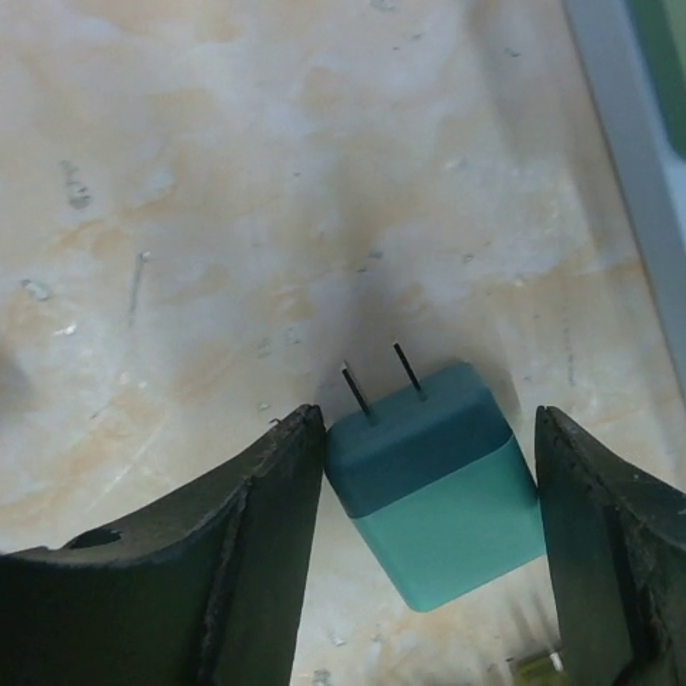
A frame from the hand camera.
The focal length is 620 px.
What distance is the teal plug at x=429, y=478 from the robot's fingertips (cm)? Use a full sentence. The teal plug at x=429, y=478 is located 1.6 cm from the end effector's fingertips.
